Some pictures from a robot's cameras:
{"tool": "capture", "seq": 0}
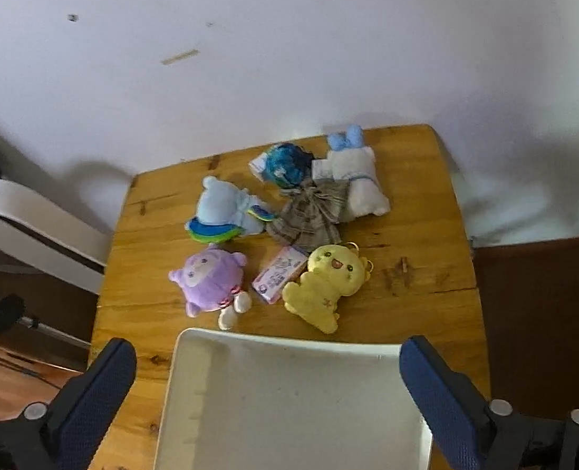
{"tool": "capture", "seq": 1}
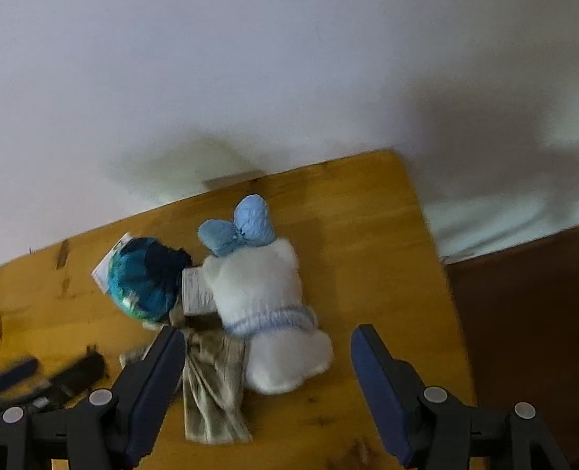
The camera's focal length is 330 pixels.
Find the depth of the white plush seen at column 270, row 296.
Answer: approximately 0.234 m
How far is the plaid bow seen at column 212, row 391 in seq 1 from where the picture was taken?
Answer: approximately 0.226 m
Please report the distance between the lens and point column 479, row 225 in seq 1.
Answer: approximately 0.589 m
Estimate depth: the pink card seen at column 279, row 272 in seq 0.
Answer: approximately 0.473 m
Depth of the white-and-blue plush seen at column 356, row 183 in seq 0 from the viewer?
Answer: approximately 0.463 m
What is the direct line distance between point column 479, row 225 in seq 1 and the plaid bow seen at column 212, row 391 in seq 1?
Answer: approximately 0.597 m
